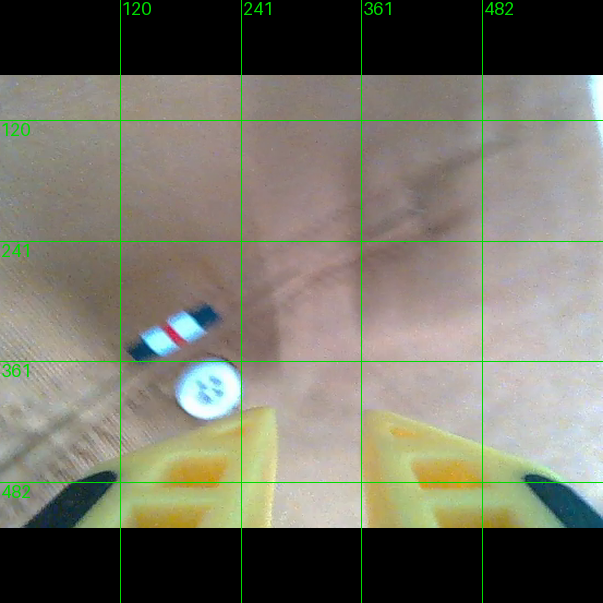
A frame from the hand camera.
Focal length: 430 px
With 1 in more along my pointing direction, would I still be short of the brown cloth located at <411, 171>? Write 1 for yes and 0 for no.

1

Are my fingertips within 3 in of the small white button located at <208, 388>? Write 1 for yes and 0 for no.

1

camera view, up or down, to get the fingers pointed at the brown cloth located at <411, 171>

up

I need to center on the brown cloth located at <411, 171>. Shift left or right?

right

